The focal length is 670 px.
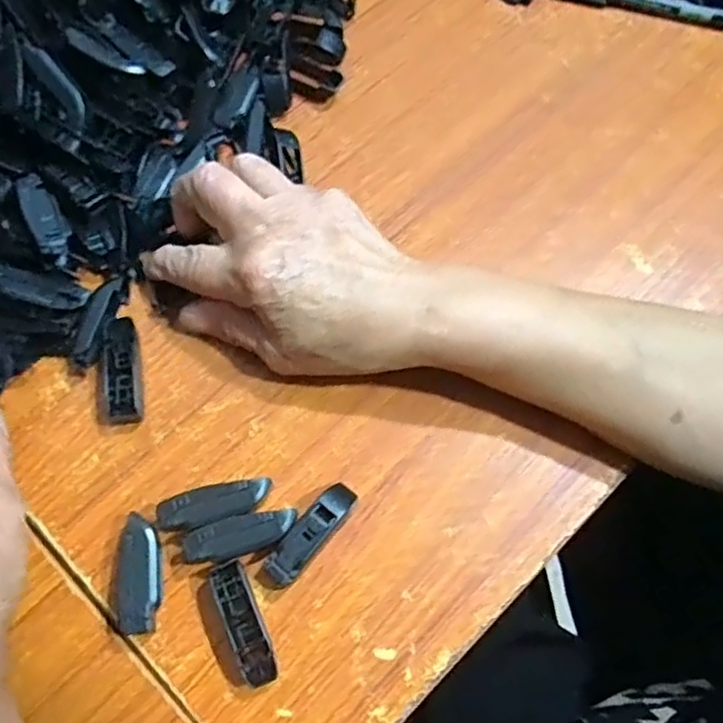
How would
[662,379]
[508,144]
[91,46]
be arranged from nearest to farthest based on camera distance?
[662,379], [91,46], [508,144]

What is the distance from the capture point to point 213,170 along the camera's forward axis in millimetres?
333

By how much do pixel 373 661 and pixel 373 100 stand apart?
0.327 m

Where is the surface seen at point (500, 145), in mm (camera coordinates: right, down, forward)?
(84, -130, 420)

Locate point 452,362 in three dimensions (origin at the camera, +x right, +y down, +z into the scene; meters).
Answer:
(0.043, 0.001, 0.322)

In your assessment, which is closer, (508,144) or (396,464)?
(396,464)

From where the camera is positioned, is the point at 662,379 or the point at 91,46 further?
the point at 91,46

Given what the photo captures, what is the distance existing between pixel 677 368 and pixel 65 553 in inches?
11.88

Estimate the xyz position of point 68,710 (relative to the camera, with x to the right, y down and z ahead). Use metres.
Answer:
(-0.135, 0.161, 0.296)

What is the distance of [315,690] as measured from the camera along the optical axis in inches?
11.72

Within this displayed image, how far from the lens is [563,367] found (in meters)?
0.314

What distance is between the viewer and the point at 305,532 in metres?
0.311

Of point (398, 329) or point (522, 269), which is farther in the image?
point (522, 269)

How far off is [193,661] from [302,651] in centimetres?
5.1

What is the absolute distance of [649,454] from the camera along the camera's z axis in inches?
12.73

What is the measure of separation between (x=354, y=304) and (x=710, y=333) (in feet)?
0.543

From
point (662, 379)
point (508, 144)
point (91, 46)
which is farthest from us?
point (508, 144)

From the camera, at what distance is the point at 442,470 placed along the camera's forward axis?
33.9cm

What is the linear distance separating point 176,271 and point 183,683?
0.652 feet

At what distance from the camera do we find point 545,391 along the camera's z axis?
32.2cm

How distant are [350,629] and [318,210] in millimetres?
203

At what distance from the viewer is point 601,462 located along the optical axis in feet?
1.117

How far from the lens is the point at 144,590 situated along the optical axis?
29.9 cm
